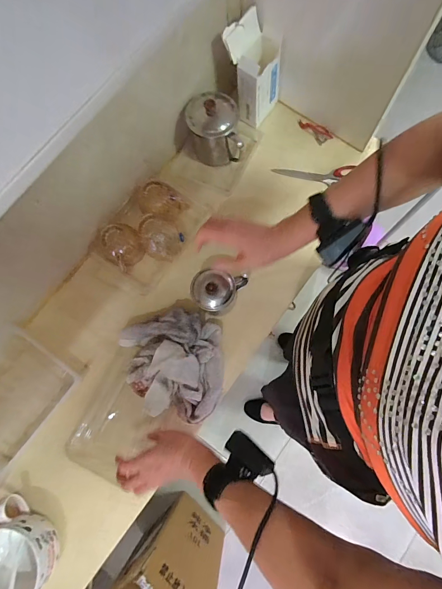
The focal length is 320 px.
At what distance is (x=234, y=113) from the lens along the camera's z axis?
630 millimetres

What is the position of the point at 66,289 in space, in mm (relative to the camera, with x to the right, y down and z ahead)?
(-308, -11, 672)

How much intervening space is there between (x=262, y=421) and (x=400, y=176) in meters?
1.130

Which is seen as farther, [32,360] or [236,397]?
[236,397]

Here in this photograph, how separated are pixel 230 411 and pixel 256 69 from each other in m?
1.143

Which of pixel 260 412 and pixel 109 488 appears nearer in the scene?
pixel 109 488

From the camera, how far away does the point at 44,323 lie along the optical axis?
66.1cm

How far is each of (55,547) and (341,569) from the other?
50.3 centimetres

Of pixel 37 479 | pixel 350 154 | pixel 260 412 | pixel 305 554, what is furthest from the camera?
pixel 260 412

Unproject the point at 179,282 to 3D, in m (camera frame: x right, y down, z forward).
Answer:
(-0.083, -0.025, 0.680)

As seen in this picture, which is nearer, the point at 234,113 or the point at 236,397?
the point at 234,113

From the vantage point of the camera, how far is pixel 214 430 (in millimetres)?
1257

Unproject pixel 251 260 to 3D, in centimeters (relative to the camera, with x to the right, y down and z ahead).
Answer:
(4.8, -5.0, 47.0)

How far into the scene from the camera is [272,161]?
701 millimetres

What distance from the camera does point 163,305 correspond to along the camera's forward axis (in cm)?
66.4

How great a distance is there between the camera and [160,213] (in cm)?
65.0

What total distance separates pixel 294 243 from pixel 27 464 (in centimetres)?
61.5

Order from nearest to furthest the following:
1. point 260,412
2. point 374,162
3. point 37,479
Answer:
point 374,162
point 37,479
point 260,412

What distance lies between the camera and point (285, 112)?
28.57 inches

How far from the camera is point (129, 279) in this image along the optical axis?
665 mm

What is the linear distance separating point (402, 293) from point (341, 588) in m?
0.272

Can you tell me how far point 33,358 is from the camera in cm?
65.3

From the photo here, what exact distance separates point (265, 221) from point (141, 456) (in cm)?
49.9
